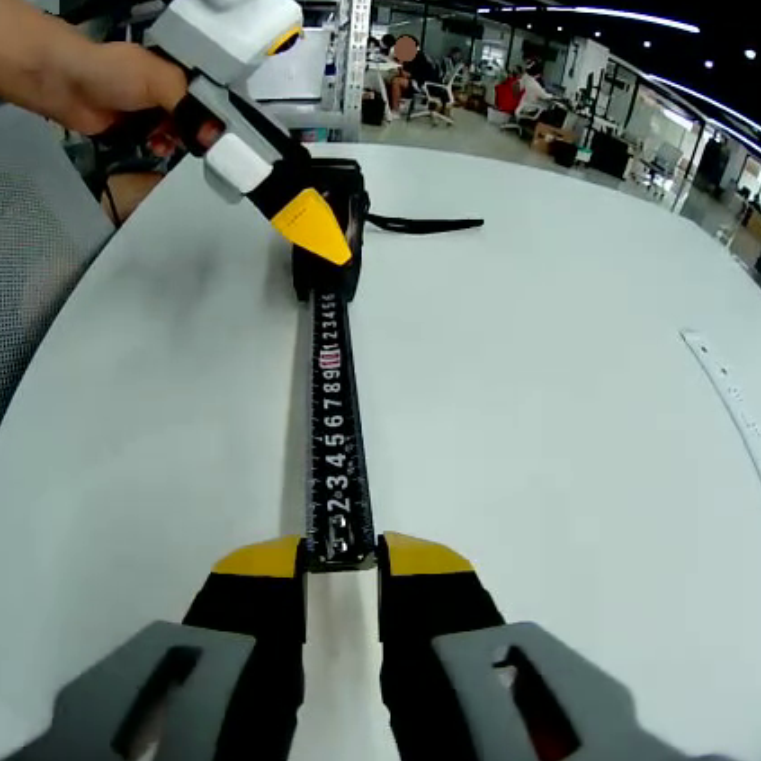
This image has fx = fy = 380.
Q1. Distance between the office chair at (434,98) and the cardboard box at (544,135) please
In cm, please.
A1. around 137.1 centimeters

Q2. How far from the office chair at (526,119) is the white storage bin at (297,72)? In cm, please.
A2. around 441.0 centimeters

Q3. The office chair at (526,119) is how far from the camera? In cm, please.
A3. around 383.8 centimeters

